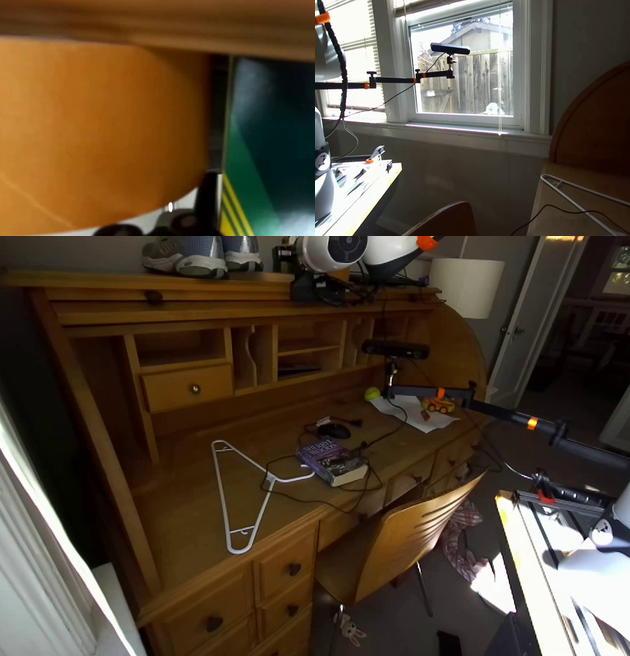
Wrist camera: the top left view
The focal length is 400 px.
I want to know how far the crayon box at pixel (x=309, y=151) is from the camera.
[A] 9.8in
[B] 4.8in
B
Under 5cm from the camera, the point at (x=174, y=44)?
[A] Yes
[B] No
B
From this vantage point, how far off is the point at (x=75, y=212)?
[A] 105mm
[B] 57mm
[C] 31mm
A
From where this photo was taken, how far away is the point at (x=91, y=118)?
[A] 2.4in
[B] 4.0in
B
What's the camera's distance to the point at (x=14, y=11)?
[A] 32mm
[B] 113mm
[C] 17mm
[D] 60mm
B
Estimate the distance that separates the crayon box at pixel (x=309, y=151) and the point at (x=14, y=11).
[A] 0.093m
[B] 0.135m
A
